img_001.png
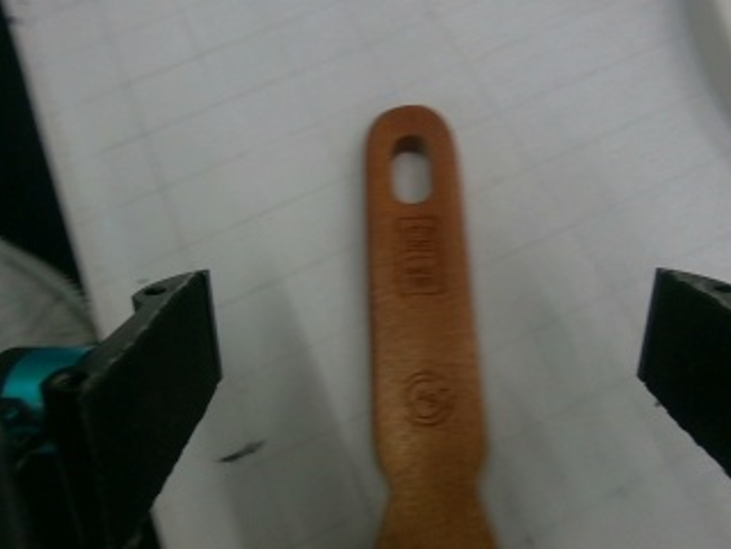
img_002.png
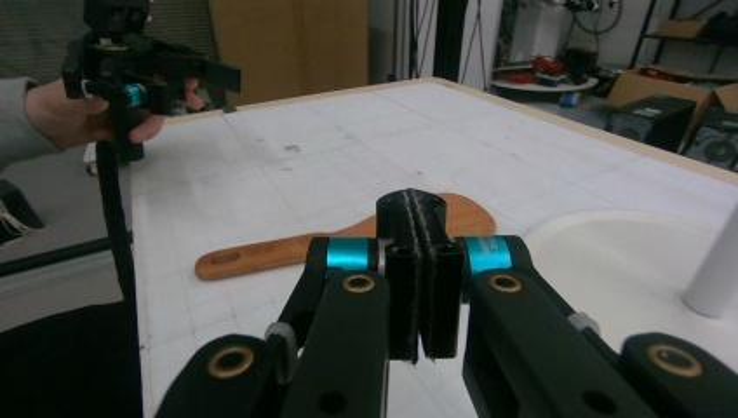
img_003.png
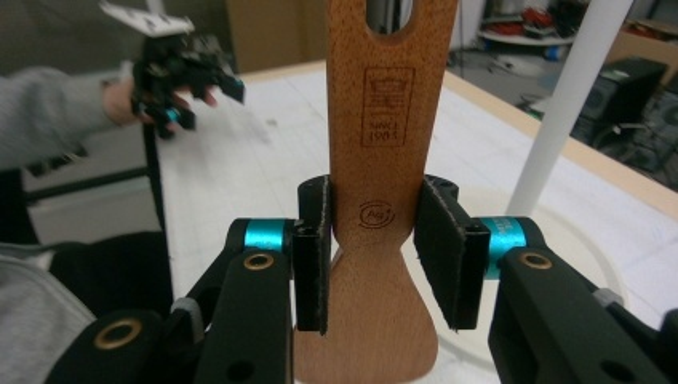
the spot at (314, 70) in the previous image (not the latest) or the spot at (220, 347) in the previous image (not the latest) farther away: The spot at (314, 70) in the previous image (not the latest).
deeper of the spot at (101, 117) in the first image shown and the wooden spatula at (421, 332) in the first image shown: The spot at (101, 117) in the first image shown.
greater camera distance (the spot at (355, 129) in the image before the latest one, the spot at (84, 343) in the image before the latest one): The spot at (355, 129) in the image before the latest one.
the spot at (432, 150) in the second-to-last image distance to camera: 0.438 metres.
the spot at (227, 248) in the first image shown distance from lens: 0.131 metres.
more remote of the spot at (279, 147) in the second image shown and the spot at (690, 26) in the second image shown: The spot at (690, 26) in the second image shown.
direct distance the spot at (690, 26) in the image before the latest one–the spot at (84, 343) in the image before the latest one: 3.131 metres.
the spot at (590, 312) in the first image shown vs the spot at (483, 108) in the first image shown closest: The spot at (590, 312) in the first image shown.
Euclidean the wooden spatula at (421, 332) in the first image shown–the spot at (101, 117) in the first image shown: 0.113 metres.
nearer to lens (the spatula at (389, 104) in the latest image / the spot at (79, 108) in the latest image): The spatula at (389, 104) in the latest image.
